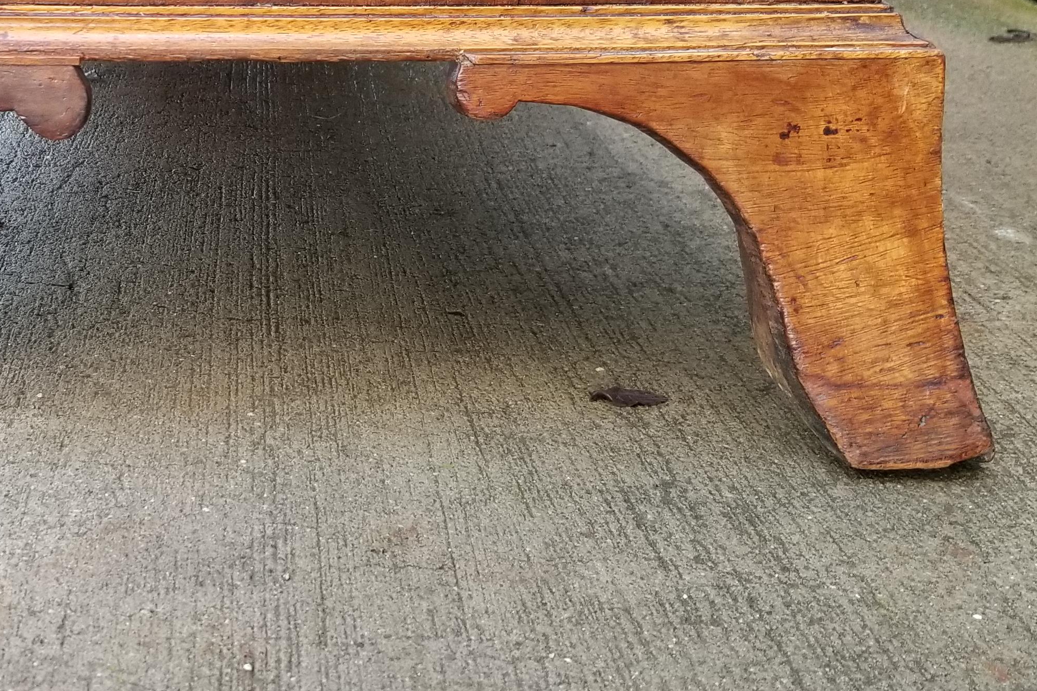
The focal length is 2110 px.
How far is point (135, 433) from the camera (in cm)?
77.2
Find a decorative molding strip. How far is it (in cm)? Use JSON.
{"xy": [164, 34], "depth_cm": 70.1}
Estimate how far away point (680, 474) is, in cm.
75.1
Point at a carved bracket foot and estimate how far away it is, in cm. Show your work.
Pixel: (809, 221)
Edges: (657, 52), (989, 447)
Apparent span = √((989 - 657)² + (447 - 52)²) = 516 px
Actual span ≈ 17.9 cm
Depth = focal length · actual span / apparent span = 2110 · 17.9 / 516 = 73.2 cm
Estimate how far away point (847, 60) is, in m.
0.715
